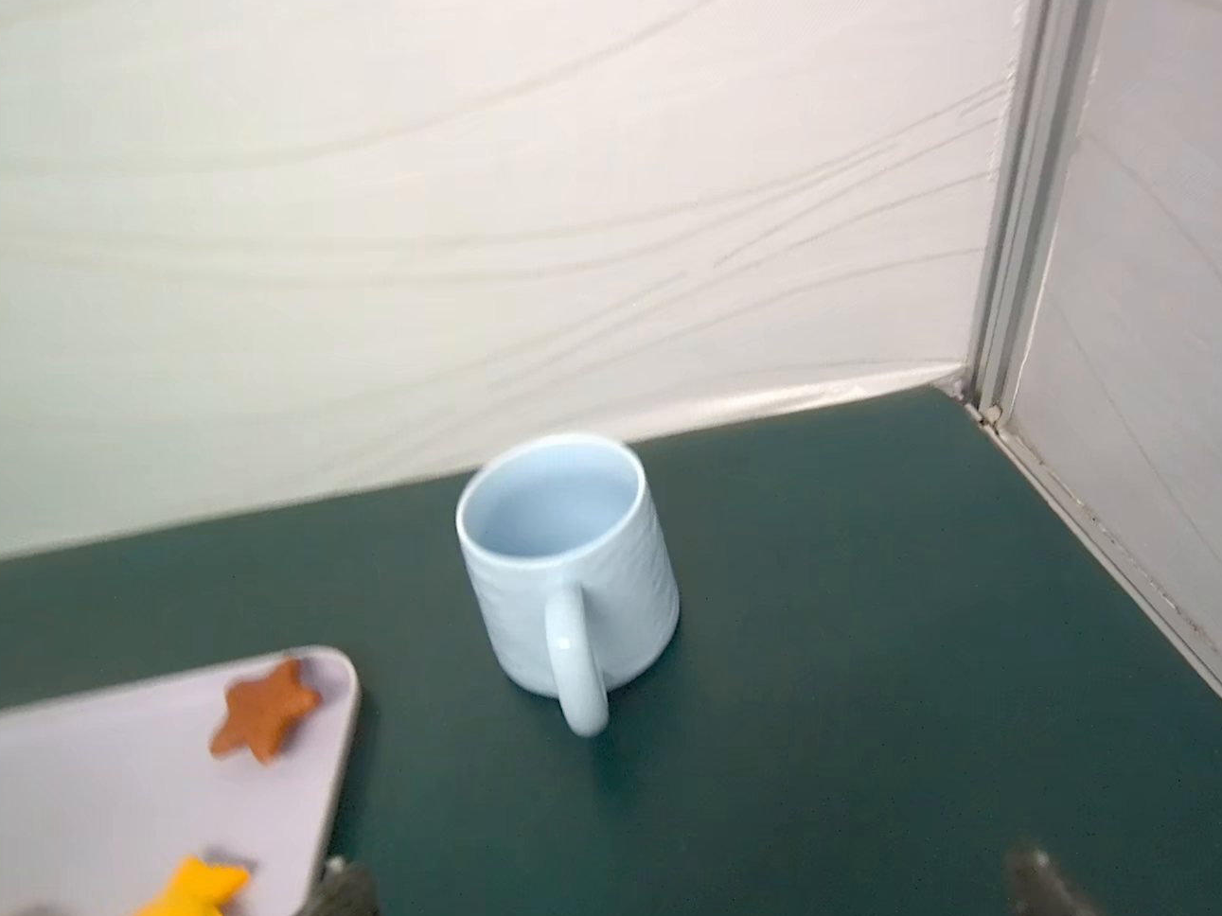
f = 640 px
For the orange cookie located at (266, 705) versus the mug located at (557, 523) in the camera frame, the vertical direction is down.
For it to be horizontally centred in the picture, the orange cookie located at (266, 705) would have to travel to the right.
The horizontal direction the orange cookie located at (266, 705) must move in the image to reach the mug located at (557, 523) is right.
